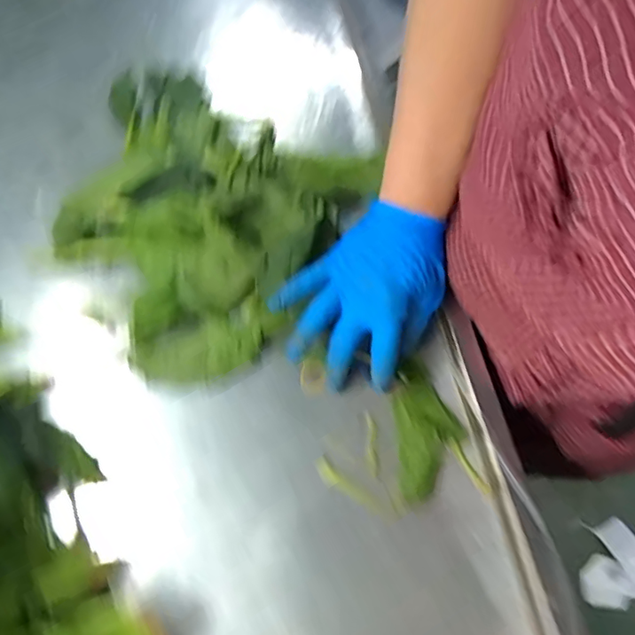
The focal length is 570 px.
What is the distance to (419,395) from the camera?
47.9 centimetres

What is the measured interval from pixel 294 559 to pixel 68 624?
169mm

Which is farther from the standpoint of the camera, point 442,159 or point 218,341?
point 218,341

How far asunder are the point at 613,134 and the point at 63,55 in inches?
27.03

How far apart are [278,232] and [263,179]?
2.41 inches

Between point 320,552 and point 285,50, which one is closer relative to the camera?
point 320,552

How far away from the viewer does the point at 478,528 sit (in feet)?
1.538

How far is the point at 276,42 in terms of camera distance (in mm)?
839

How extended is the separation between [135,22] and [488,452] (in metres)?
0.648

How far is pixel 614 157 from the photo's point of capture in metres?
0.217

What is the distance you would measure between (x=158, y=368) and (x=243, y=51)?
0.532 meters

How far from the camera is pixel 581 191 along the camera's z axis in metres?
0.237

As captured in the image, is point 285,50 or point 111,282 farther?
point 285,50

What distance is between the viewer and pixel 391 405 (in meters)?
0.490

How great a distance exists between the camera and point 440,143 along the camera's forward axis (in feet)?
1.423

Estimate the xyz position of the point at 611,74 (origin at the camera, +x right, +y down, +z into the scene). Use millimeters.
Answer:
(107, -88, 205)

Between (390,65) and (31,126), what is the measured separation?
547mm

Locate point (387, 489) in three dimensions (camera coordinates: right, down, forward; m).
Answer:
(0.057, 0.140, 0.461)

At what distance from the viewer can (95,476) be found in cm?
47.8

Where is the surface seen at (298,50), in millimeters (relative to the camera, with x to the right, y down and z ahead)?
(-29, -412, 874)

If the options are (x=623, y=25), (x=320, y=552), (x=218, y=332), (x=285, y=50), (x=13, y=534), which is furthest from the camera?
(x=285, y=50)

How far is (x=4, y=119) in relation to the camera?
652 millimetres

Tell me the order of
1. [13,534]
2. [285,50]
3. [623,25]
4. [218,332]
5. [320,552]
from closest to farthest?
[623,25]
[13,534]
[320,552]
[218,332]
[285,50]
